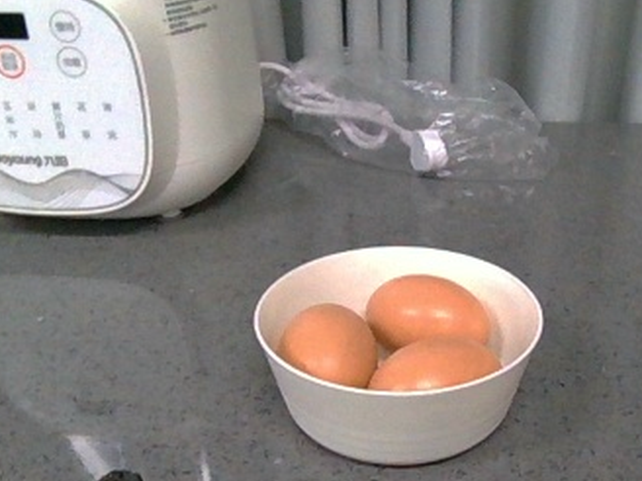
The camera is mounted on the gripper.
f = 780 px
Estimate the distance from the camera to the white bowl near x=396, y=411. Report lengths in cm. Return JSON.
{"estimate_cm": 27.0}
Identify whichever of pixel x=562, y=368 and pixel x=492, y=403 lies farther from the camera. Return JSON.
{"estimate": "pixel x=562, y=368"}
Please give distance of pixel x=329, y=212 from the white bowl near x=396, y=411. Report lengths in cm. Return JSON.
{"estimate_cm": 27.9}
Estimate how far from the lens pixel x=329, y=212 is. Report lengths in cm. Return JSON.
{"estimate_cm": 53.7}
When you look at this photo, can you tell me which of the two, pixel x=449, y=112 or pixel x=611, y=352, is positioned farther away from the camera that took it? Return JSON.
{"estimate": "pixel x=449, y=112"}
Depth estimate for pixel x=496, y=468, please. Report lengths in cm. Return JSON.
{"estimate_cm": 29.3}
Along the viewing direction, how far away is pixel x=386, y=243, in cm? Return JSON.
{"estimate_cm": 48.8}
